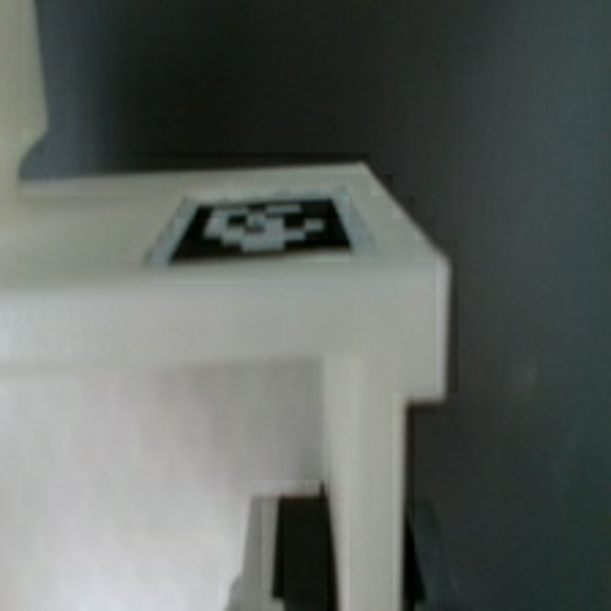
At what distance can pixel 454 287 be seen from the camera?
5.79 inches

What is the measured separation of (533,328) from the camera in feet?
0.496

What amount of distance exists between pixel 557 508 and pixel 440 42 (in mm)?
107

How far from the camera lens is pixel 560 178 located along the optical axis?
14.4 cm

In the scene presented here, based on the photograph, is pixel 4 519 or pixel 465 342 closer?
pixel 4 519

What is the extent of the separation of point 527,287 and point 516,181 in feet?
0.070

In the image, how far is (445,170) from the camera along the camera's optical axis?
0.464 ft

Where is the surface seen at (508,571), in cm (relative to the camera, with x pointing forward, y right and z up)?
(16.4, 7.6, -5.8)

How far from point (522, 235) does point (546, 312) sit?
0.019m

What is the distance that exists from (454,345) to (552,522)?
58mm

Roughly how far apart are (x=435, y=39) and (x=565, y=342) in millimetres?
77

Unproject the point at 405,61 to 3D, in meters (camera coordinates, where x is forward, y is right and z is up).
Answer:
(0.136, 0.030, 0.042)

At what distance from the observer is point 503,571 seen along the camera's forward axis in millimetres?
164

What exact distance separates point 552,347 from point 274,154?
0.343 feet

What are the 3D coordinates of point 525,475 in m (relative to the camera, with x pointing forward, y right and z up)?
(0.159, 0.079, -0.036)

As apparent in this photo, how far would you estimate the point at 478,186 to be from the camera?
14.3 centimetres

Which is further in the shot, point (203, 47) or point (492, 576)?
point (492, 576)

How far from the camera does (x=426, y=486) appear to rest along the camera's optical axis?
156 mm

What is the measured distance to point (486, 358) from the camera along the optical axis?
151 millimetres

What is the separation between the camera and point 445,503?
0.157m
